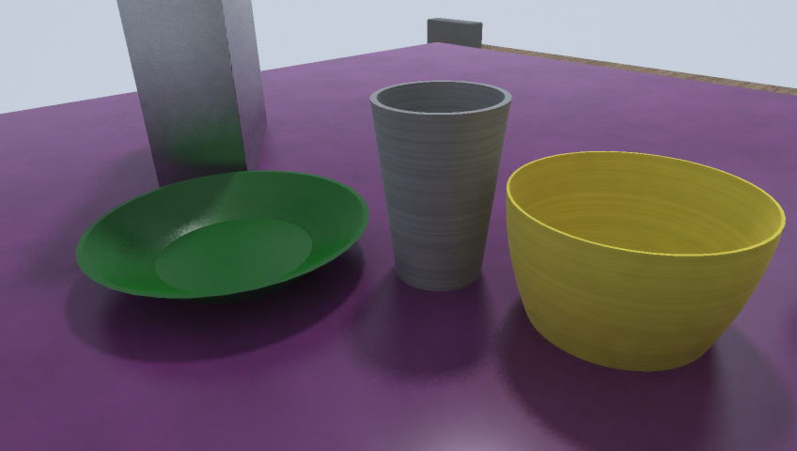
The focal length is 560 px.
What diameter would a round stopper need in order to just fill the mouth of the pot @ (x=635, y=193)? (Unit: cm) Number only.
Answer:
10
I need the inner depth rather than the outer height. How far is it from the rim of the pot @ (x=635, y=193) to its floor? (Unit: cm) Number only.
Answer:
5
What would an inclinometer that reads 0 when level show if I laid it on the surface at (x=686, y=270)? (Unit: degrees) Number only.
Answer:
88
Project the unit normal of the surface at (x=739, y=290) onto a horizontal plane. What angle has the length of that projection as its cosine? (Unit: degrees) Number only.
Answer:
8
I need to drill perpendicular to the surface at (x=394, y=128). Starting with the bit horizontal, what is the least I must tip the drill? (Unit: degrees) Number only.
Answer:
6
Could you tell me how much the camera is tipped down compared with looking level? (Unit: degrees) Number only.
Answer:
27
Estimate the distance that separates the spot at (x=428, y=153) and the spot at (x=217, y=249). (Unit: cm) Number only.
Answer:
14
